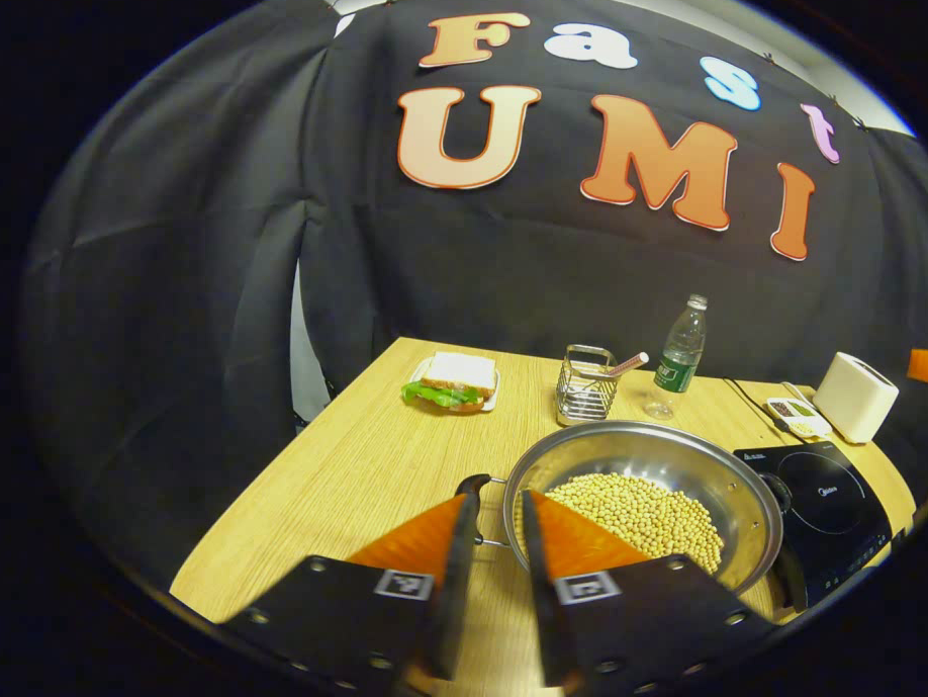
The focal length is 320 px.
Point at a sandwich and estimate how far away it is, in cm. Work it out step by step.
Position in the image: (458, 379)
Edges: (420, 377), (495, 388)
Size in pixels = sqrt((495 - 420)^2 + (388 - 377)^2) = 76 px
Actual size: about 10.5 cm
Depth = focal length * actual size / size in pixels = 320 * 10.5 / 76 = 44.2 cm
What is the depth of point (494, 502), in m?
0.291
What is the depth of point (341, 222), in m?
0.661
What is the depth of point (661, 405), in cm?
46.8
